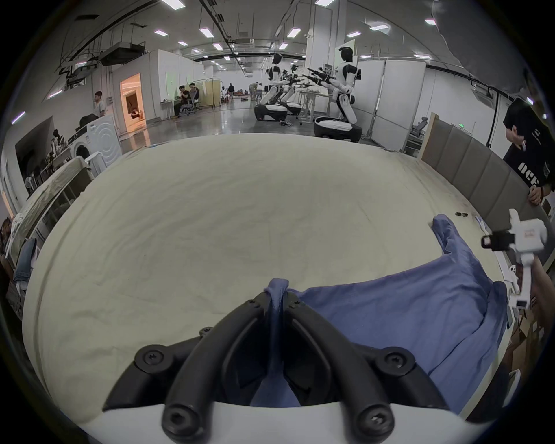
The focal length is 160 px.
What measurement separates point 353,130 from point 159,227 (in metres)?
2.55

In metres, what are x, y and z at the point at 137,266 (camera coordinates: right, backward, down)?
(-0.231, -0.200, 0.071)

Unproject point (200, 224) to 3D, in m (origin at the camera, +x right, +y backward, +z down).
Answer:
(-0.141, -0.277, 0.003)

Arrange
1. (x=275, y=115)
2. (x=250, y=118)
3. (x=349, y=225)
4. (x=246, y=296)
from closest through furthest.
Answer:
(x=246, y=296), (x=349, y=225), (x=275, y=115), (x=250, y=118)

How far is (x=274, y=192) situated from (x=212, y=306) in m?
0.26

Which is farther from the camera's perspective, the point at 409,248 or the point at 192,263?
the point at 409,248

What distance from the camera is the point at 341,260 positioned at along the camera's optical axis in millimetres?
240

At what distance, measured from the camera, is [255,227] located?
28.0 centimetres

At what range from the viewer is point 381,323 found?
0.415 feet

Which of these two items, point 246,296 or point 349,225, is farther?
point 349,225

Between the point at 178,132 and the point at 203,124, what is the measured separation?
26.80 inches

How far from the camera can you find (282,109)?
2.95 metres

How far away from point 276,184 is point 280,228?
0.15 m

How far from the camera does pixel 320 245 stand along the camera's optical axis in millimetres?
259

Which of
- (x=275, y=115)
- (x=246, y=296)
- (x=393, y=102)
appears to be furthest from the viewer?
(x=275, y=115)

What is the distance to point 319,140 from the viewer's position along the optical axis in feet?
2.35

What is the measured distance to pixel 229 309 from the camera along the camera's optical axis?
0.18m

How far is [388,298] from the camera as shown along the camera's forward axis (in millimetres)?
146

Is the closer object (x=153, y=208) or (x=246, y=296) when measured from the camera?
(x=246, y=296)

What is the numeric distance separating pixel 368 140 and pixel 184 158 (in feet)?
11.17

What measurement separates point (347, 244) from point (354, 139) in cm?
241.7

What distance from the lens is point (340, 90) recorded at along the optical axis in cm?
160.9

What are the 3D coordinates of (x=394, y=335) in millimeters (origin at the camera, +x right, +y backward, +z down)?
(121, -116, 117)
